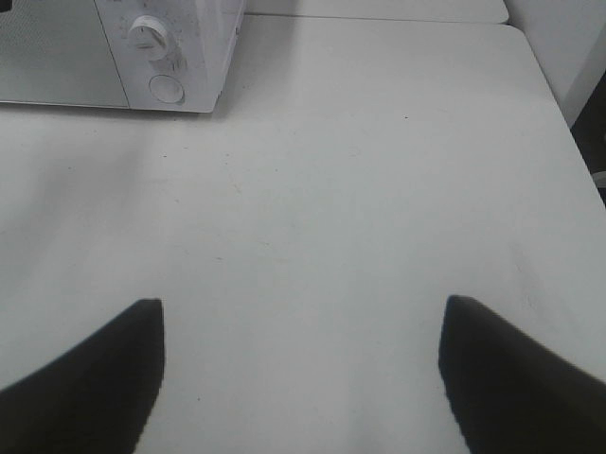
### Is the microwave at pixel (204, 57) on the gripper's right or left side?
left

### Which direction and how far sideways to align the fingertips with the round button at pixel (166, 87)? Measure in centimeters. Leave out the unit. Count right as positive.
-13.5

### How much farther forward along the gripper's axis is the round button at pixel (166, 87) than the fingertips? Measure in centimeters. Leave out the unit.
41.3

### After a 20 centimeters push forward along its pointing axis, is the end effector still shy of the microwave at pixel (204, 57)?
Yes.

